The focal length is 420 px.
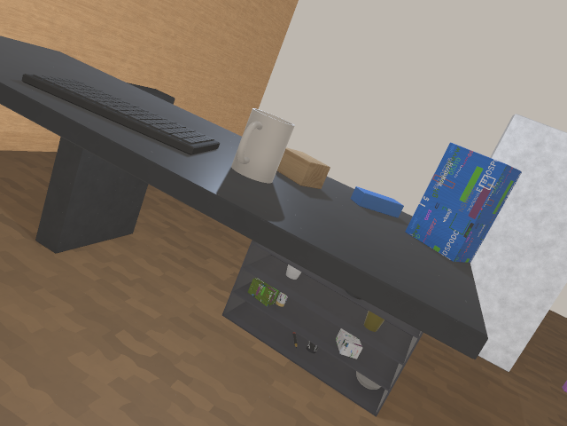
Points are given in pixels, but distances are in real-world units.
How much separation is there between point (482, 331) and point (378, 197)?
40.1 cm

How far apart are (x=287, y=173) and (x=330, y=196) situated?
0.294ft

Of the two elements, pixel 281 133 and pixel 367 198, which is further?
pixel 367 198

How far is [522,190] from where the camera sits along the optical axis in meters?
2.539

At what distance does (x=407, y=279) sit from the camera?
19.67 inches

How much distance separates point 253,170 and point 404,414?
5.382 feet

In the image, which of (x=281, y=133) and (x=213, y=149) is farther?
(x=213, y=149)

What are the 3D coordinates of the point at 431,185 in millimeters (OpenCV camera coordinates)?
(249, -47, 713)

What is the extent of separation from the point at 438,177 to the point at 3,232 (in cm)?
202.3

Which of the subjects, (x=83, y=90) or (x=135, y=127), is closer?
(x=135, y=127)

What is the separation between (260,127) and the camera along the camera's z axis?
64.1 centimetres

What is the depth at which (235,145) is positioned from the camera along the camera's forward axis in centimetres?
89.5

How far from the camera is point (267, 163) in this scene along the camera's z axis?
26.15 inches

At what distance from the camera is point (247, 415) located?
4.947 feet

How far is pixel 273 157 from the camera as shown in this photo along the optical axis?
2.179ft

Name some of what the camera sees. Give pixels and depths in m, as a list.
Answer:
- mug (262, 145): 0.652 m
- block (303, 169): 0.761 m
- box (462, 202): 0.672 m

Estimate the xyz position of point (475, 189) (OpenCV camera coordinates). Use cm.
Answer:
(29.8, -3.6, 65.8)

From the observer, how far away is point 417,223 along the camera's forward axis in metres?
0.724
